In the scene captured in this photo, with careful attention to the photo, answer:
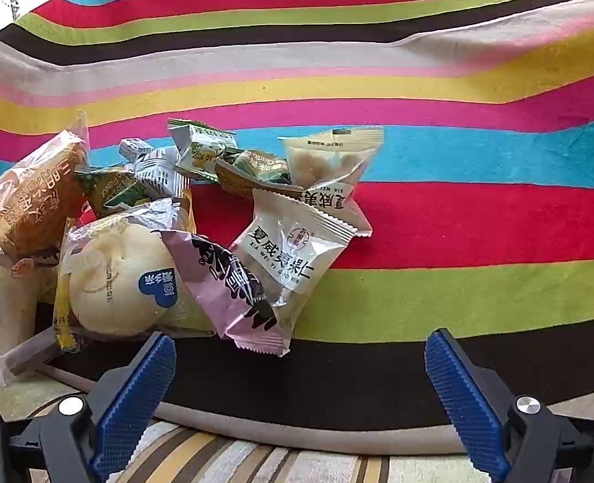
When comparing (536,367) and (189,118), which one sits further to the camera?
(189,118)

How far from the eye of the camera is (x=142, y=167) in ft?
0.757

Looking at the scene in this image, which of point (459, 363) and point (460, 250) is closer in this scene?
point (459, 363)

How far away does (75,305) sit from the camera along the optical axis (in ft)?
0.531

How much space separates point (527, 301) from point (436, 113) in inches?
7.14

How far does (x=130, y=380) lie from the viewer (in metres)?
0.083

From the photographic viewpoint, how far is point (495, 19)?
0.285 meters

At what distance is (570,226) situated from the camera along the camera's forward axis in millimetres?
187

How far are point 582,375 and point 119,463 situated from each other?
0.217 m

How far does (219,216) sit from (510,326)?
7.75 inches

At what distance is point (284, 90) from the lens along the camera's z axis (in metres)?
0.316

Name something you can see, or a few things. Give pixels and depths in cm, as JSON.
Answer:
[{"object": "purple pack", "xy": [234, 291], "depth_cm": 14.8}, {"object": "white pack", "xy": [296, 252], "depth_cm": 17.7}, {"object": "striped tablecloth", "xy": [468, 218], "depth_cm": 20.3}, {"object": "yellow pack", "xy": [118, 280], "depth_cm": 16.7}, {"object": "long bread bag", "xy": [34, 202], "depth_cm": 17.2}]

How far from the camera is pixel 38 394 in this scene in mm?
155

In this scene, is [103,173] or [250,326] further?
[103,173]

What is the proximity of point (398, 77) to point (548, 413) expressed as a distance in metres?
0.330

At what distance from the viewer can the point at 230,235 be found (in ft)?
0.725

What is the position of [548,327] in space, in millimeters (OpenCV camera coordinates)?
(144, 49, 153)

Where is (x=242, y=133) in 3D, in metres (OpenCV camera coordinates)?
(-0.047, -0.093, 0.283)
